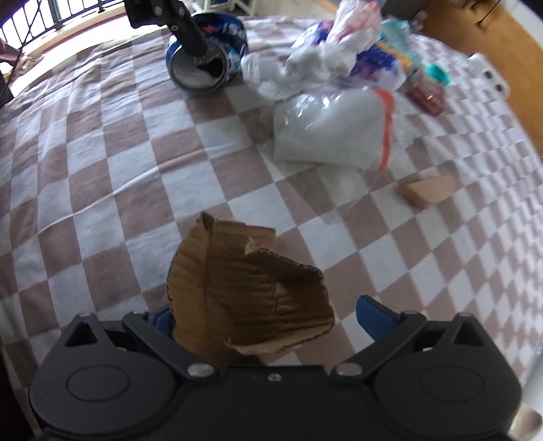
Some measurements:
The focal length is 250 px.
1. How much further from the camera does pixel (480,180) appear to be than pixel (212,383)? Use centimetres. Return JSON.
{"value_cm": 21.3}
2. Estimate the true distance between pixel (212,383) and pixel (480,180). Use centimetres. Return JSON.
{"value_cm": 38.6}
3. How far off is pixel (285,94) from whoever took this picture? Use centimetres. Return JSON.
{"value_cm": 19.8}
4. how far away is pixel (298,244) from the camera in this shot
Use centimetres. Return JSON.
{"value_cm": 18.0}
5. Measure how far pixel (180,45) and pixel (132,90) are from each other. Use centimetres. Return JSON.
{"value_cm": 7.4}
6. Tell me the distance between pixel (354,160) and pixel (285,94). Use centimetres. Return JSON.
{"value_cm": 8.4}
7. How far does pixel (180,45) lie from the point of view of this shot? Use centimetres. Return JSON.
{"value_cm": 14.9}
